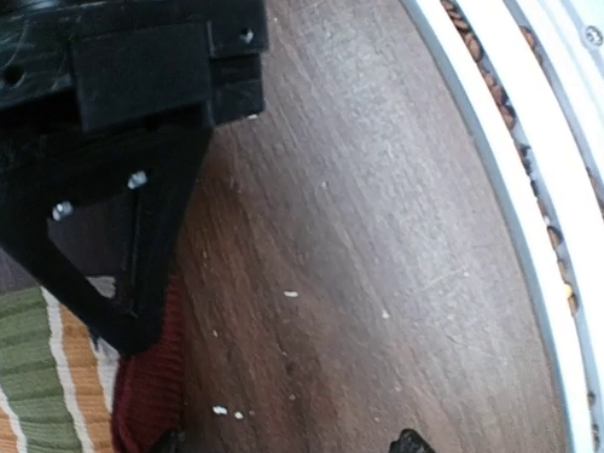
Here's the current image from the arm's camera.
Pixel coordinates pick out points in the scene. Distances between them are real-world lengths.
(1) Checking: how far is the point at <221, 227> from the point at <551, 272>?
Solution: 12.8 cm
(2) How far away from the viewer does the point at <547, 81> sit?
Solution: 14.4 cm
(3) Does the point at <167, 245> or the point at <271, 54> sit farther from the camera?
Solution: the point at <271, 54>
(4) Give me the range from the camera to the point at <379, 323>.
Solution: 13.9 cm
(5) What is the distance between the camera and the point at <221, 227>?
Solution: 14.3 cm
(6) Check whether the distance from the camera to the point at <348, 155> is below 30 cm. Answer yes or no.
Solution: yes
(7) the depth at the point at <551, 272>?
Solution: 13.9 cm
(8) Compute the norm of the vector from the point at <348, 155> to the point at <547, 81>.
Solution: 9.4 cm
